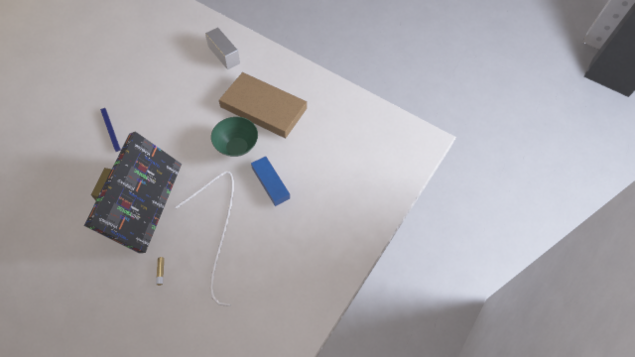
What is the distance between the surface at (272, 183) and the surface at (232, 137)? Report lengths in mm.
Approx. 133 millimeters.
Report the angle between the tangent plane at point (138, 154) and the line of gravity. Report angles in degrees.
Approx. 37°.
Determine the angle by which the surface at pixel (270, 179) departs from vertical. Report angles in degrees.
Approx. 90°.
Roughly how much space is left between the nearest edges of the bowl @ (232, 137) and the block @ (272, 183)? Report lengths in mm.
Approx. 18 millimeters.
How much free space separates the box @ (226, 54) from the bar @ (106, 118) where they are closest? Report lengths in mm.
Approx. 243 millimeters.
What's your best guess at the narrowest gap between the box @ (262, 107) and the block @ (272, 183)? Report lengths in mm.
Approx. 59 millimeters.
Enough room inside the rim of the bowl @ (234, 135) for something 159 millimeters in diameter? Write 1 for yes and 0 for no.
0
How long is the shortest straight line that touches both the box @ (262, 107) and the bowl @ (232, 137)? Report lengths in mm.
Approx. 23 millimeters.
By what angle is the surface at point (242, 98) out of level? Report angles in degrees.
Approx. 0°.
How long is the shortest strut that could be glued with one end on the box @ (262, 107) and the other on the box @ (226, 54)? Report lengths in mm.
Approx. 40 millimeters.
